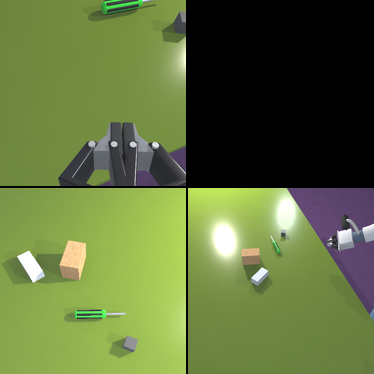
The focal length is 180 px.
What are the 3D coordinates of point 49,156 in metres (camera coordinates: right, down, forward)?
(-0.050, 0.073, 0.210)

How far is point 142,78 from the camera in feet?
0.861

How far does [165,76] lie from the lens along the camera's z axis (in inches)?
10.50

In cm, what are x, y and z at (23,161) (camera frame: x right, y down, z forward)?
(-7.6, 7.6, 20.6)

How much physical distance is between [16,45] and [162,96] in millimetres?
226

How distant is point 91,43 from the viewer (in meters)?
0.286

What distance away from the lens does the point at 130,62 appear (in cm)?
27.4

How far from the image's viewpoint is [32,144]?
0.215 m

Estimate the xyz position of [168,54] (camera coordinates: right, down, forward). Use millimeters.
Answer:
(125, -64, 286)

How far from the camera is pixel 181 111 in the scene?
242mm

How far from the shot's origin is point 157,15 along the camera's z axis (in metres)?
0.326

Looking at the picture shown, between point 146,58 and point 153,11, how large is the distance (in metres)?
0.115

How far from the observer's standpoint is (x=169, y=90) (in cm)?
25.6

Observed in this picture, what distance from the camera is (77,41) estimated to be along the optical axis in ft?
0.942
